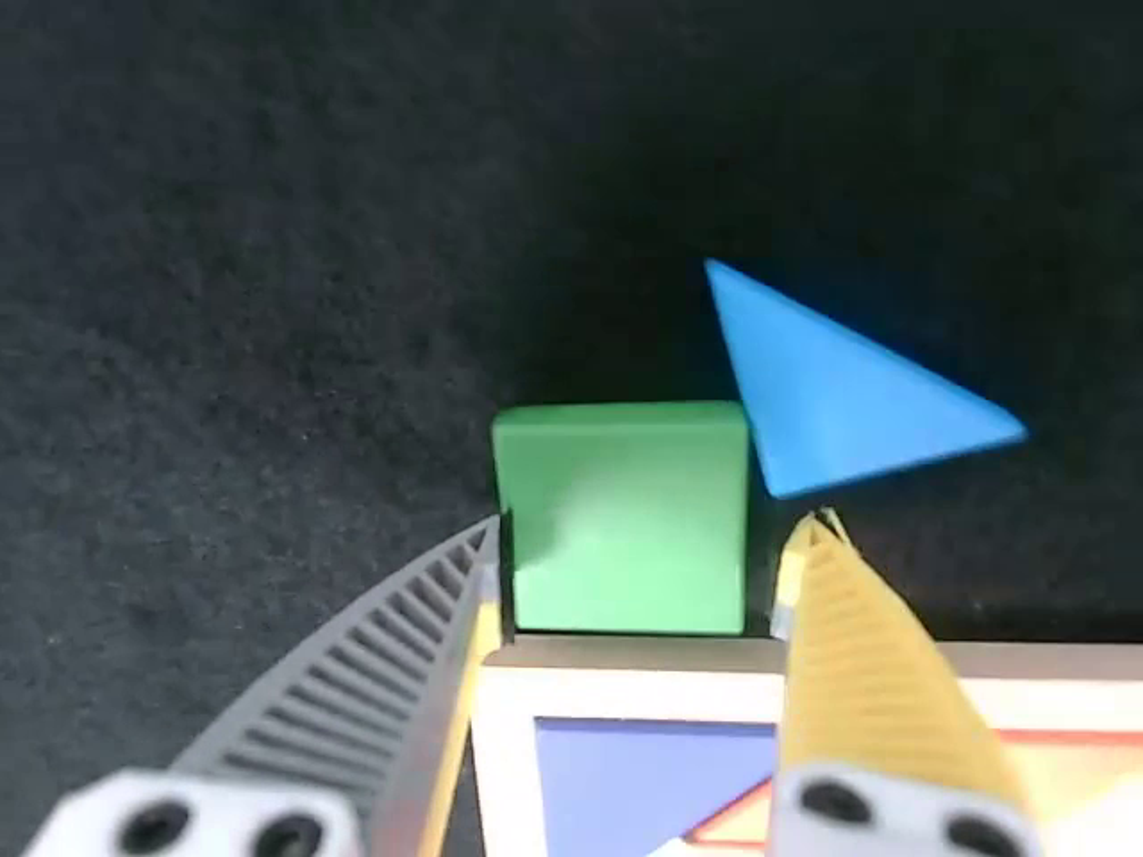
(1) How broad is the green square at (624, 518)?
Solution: 3.3 centimetres
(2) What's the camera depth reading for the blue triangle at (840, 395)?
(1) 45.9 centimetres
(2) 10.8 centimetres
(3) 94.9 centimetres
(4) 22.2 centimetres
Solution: 2
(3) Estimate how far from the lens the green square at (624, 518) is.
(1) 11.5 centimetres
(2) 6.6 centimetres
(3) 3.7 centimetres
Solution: 1
